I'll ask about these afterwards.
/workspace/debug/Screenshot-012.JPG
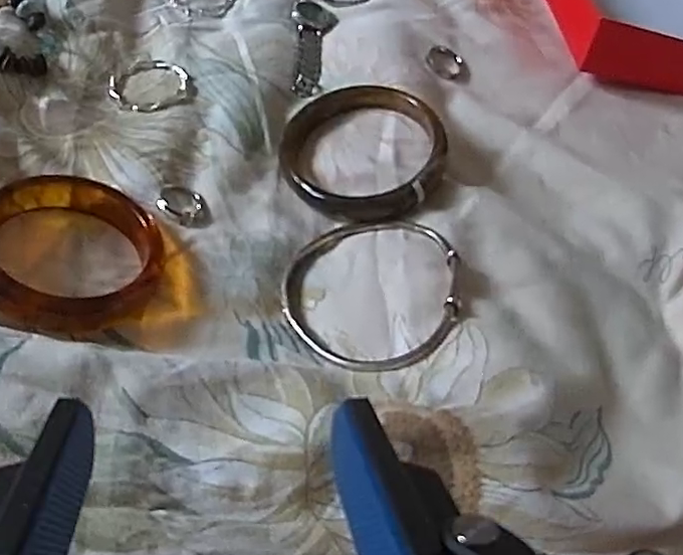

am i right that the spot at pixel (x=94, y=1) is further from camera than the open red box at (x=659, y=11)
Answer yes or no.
no
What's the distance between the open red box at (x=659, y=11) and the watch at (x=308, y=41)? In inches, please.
10.8
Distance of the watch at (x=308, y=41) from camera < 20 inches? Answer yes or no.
yes
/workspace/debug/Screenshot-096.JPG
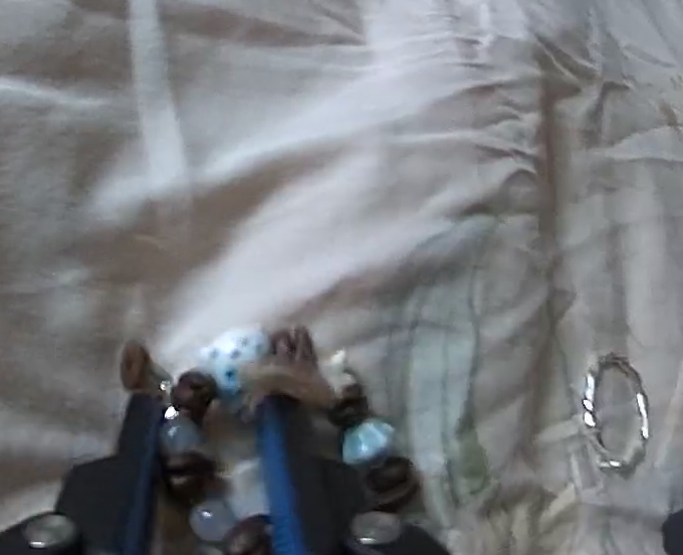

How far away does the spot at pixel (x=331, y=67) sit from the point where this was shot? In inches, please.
6.6
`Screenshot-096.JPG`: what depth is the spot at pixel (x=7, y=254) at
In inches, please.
4.0
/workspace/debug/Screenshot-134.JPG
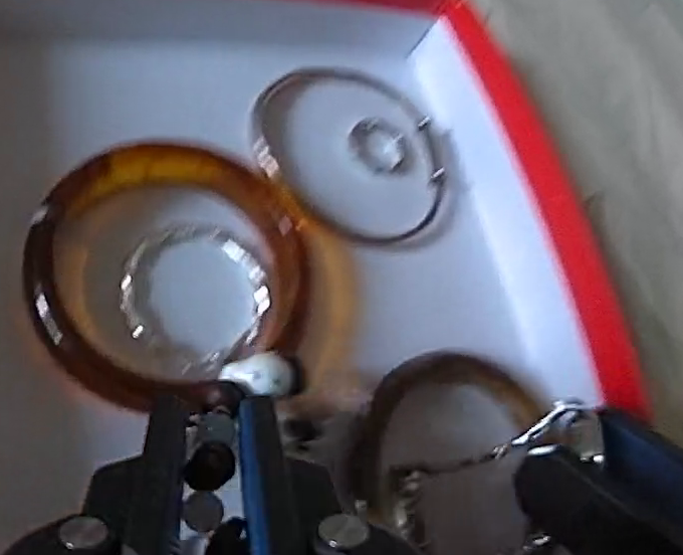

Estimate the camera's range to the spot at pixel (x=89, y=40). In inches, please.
6.9
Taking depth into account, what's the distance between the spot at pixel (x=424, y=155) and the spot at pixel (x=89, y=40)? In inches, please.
4.7
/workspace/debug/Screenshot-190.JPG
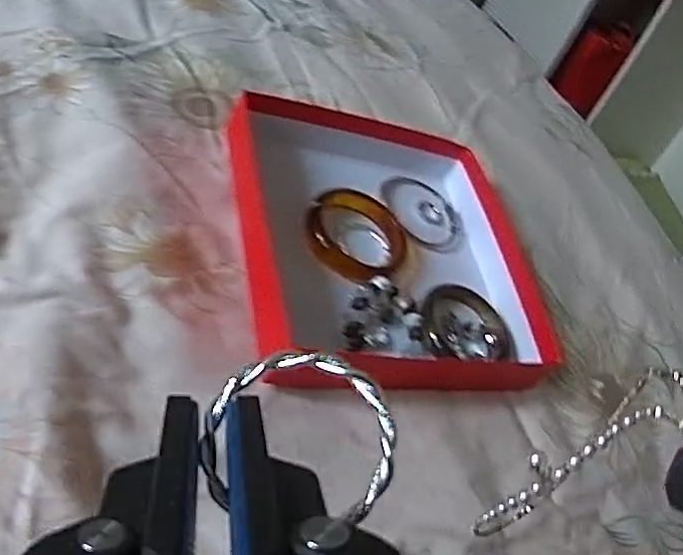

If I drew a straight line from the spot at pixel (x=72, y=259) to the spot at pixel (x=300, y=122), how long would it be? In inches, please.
7.9
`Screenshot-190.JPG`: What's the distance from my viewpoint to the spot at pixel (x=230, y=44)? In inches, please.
20.8
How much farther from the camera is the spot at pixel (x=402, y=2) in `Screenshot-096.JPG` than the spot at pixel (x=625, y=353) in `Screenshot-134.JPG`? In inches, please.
1.3
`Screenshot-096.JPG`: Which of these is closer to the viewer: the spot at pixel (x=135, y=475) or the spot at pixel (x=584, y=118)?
spot at pixel (x=135, y=475)
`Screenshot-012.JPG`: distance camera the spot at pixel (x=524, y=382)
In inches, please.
7.7
